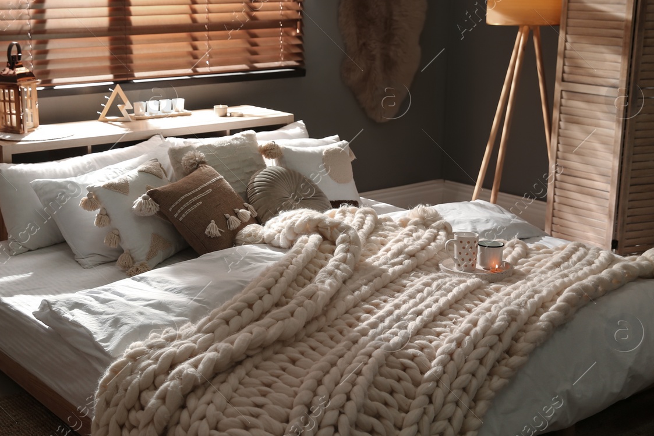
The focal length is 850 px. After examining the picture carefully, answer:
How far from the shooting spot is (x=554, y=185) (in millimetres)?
4403

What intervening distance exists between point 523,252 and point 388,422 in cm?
110

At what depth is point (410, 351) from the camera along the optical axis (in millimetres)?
2186

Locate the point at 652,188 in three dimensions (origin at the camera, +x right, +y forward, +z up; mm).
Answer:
(1558, 4182, 140)

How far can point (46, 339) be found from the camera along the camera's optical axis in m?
2.50

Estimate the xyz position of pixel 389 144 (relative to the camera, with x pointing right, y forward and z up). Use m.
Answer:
(0.38, 5.22, 0.45)

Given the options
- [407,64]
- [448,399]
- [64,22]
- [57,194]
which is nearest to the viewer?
[448,399]

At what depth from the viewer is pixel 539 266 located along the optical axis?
279 centimetres

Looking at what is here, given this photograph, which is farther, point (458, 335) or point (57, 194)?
point (57, 194)

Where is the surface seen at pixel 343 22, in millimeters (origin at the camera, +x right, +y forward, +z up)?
(93, 4762, 1094)

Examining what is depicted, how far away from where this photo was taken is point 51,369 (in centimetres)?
250

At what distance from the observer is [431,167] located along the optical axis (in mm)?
5500

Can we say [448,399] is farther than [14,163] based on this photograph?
No

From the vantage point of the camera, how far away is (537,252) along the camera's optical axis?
2.95 meters

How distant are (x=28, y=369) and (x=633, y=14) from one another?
9.95ft

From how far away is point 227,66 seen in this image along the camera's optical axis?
174 inches

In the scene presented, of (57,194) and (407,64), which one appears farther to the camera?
(407,64)

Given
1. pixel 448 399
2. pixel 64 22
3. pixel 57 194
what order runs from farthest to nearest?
pixel 64 22 > pixel 57 194 > pixel 448 399

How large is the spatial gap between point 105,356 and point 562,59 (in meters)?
2.93

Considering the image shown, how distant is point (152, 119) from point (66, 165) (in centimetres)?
62

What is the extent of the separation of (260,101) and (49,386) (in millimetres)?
2385

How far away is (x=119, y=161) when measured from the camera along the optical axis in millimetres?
3459

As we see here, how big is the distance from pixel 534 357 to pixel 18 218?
6.46 feet
